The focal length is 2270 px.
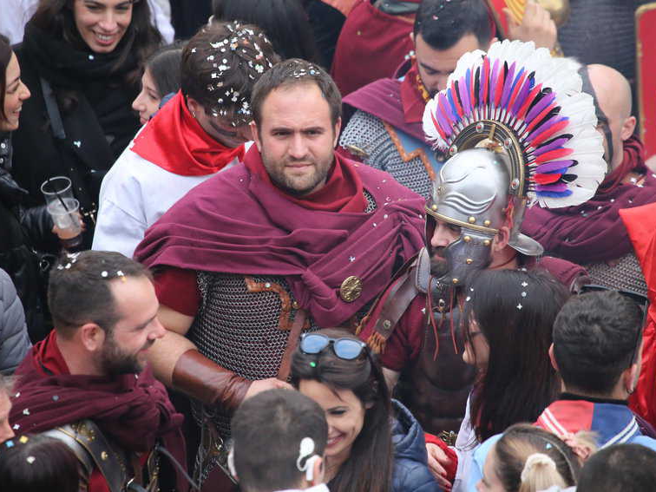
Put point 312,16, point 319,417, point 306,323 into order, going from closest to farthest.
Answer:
point 319,417 → point 306,323 → point 312,16

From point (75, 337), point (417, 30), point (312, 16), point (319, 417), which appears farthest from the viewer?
point (312, 16)

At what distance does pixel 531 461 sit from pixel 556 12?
777 centimetres

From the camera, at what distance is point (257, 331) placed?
8.77 meters

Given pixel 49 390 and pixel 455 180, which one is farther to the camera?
pixel 455 180

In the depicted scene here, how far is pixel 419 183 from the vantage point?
11397 mm

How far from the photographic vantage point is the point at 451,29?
11.1 m

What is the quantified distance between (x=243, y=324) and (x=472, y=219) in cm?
97

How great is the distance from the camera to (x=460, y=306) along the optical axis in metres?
8.64

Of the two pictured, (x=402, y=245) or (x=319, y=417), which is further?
(x=402, y=245)

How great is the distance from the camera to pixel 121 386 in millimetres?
7549

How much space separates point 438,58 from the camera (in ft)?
36.7

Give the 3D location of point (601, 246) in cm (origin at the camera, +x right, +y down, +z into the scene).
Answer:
(115, 0, 953)

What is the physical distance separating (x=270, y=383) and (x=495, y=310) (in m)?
1.00

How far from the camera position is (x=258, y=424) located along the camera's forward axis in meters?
6.13

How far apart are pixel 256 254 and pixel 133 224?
3.80ft

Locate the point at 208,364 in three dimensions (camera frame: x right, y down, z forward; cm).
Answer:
(-45, 45, 859)

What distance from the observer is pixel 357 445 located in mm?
7508

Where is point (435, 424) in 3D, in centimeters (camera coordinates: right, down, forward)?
(42, 70, 889)

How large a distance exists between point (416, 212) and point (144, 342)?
2082mm

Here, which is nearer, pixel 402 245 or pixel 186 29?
pixel 402 245

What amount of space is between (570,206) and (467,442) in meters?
2.14

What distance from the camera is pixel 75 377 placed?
7.31m
